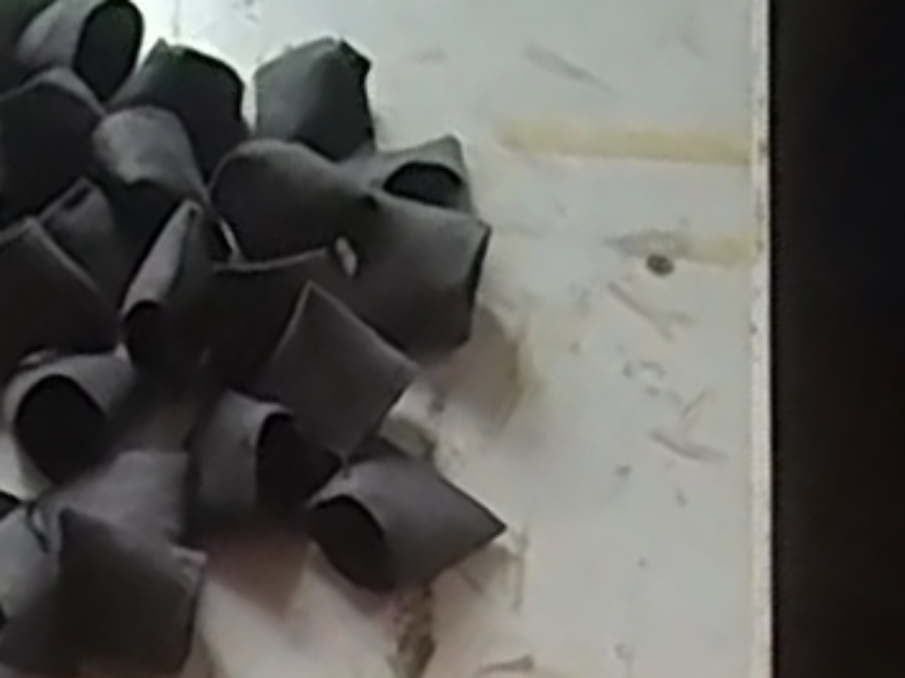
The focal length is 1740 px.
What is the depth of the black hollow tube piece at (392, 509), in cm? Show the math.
Edges: (341, 470), (446, 574)
True size ~ 3.8 cm
Size in pixels = sqrt((446 - 341)**2 + (574 - 470)**2) = 148 px
Distance = focal length * true size / size in pixels = 1740 * 3.8 / 148 = 44.7 cm
